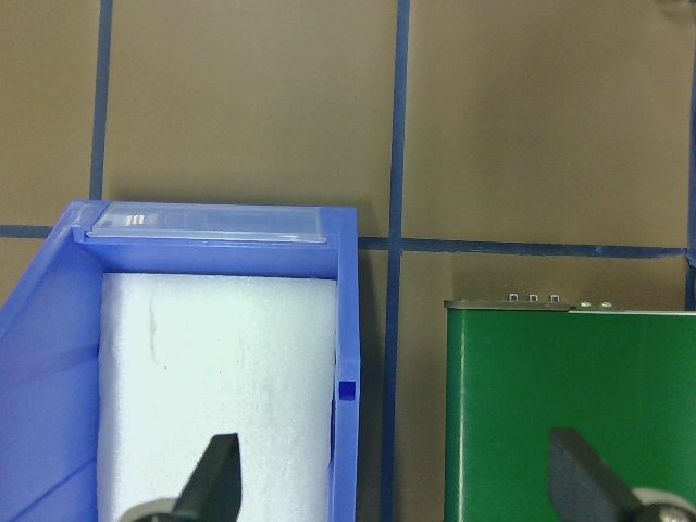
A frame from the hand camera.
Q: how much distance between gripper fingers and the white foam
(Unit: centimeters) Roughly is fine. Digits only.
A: 24
